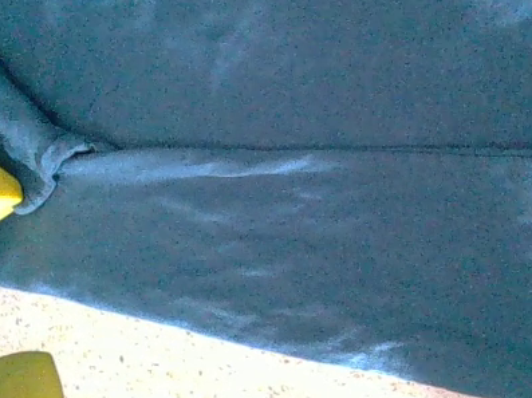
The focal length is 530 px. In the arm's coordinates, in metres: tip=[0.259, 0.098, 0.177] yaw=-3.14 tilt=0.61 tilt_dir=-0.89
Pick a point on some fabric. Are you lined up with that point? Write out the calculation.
Fabric: pixel (390, 113)
Going straight down, the gripper lands at: (459, 256)
Gap right in the image ≈ -0.032 m
Gap up in the image ≈ 0.068 m
Image right, in the arm's axes = (cos(yaw), sin(yaw)) = (cos(-3.14), sin(-3.14)) = (-1.000, -0.002)
Image up, in the arm's axes = (-sin(yaw), cos(yaw)) = (0.002, -1.000)
Move = gap right · image right + gap up · image up = -0.032 · (-1.000, -0.002) + 0.068 · (0.002, -1.000) = (0.032, -0.068) m
New position = tip + move = (0.259, 0.098) + (0.032, -0.068) = (0.291, 0.030) m
Distance to move = √(0.032² + (-0.068)²) = 0.075 m
Lined up (within 0.02 m)? 0.075 ≥ 0.02, so no
